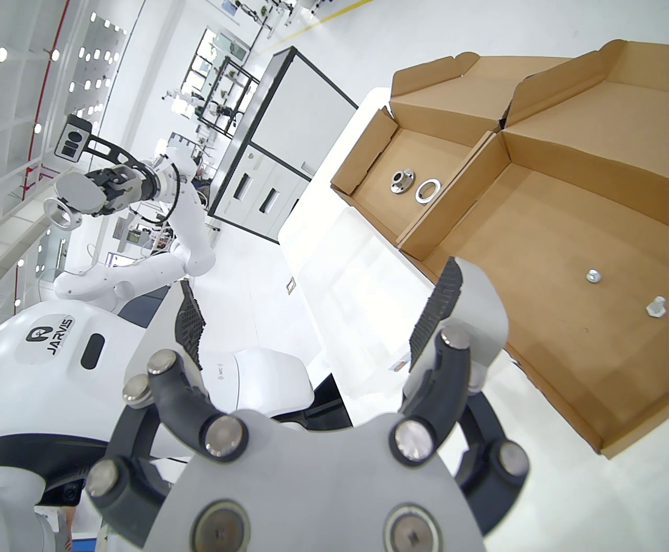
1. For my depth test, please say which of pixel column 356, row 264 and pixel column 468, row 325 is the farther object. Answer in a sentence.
Pixel column 356, row 264 sits farther back.
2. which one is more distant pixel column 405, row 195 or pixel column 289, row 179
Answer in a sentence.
Pixel column 289, row 179 is farther.
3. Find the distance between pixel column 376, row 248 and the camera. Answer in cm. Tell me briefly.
About 53.0cm.
